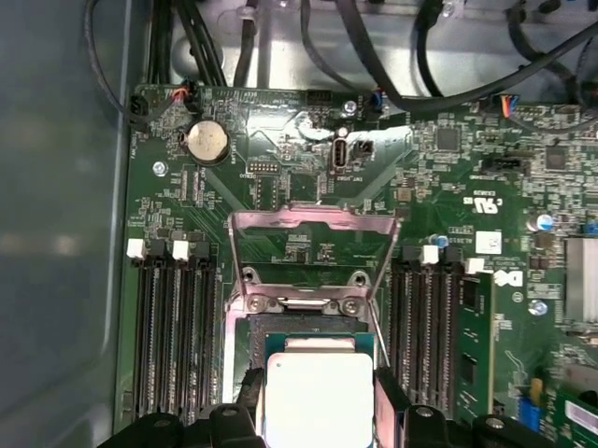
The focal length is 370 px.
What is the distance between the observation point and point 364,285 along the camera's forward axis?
0.19 meters

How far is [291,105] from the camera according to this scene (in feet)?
0.62

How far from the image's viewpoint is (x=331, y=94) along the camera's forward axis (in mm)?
187

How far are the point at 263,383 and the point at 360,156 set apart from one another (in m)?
0.12

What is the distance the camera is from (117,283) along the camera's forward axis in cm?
18.0

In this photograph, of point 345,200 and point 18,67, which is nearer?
point 18,67

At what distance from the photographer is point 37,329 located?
126 millimetres

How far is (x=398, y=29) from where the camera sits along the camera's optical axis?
8.17 inches

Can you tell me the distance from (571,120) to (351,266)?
141mm

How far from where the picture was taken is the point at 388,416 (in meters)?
0.12

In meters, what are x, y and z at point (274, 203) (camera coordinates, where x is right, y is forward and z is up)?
(-0.012, 0.188, 0.013)

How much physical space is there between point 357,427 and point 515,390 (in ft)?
0.32

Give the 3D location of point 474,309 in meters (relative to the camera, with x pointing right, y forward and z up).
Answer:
(0.080, 0.168, -0.037)

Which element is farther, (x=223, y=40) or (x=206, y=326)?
(x=223, y=40)

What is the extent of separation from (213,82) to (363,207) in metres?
0.10

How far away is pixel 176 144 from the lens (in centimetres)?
18.7

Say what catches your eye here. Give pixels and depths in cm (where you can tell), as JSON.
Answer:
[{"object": "hinged load plate", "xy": [313, 219]}, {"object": "green motherboard", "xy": [280, 149], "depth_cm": 18.9}]

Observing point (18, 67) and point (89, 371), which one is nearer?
point (18, 67)
